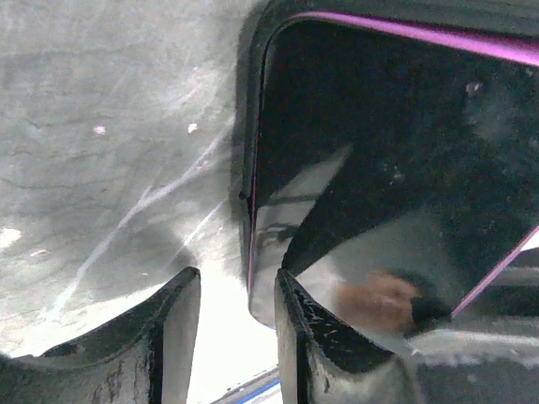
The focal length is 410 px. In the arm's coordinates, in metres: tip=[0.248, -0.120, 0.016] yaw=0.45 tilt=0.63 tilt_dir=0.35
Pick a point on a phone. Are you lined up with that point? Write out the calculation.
Phone: pixel (437, 130)
Going straight down, the gripper lands at: (219, 253)
Gap right in the picture ~ 0.038 m
Gap up in the picture ~ 0.070 m
Picture right, in the arm's axes = (cos(yaw), sin(yaw)) = (cos(0.45), sin(0.45)) = (0.900, 0.435)
Picture up, in the arm's axes = (-sin(yaw), cos(yaw)) = (-0.435, 0.900)
Move = gap right * picture right + gap up * picture up = 0.038 * (0.900, 0.435) + 0.070 * (-0.435, 0.900) = (0.004, 0.080) m
Target = tip + move = (0.248, -0.120) + (0.004, 0.080) = (0.252, -0.040) m
Distance to move = sqrt(0.004**2 + 0.080**2) = 0.080 m
Lined up (within 0.02 m)? 0.080 >= 0.02, so no
